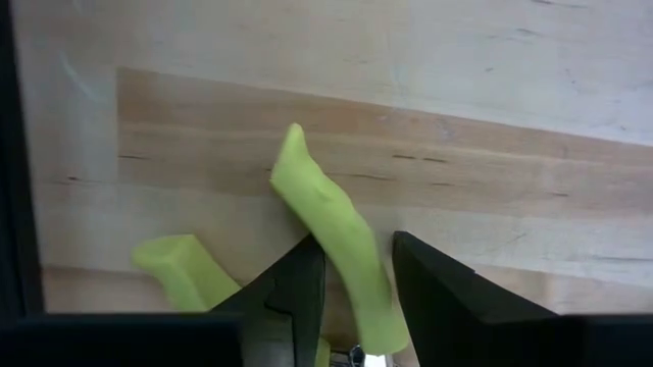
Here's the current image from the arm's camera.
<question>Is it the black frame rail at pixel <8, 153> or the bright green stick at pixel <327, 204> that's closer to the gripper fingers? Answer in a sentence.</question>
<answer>It would be the bright green stick.</answer>
